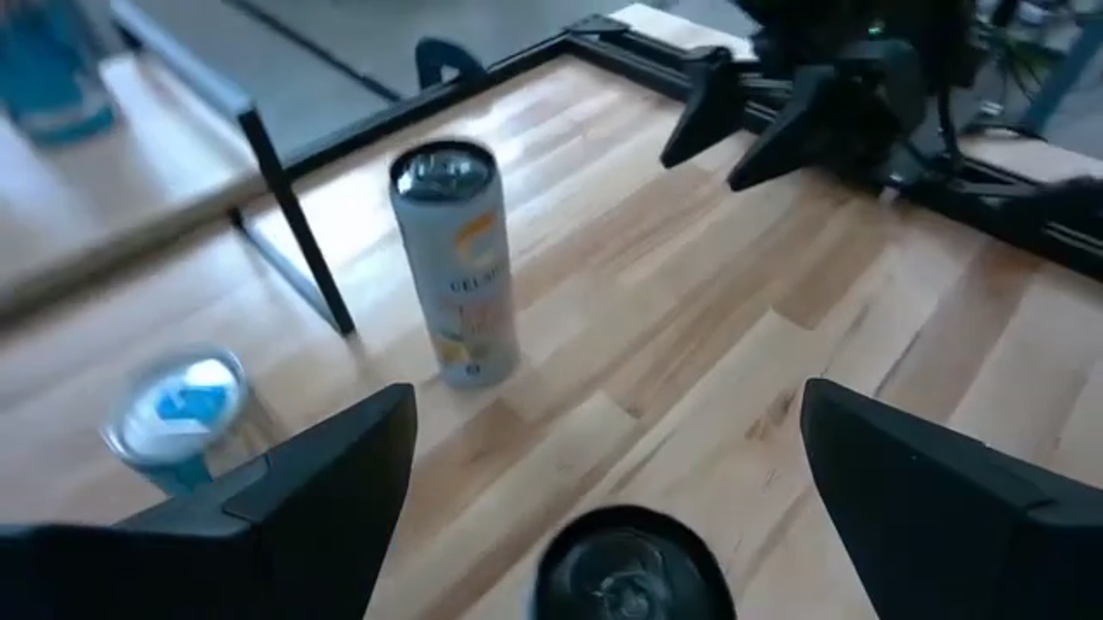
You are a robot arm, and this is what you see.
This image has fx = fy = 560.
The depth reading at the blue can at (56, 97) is 0.30 m.
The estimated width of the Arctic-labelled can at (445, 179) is 0.05 m.
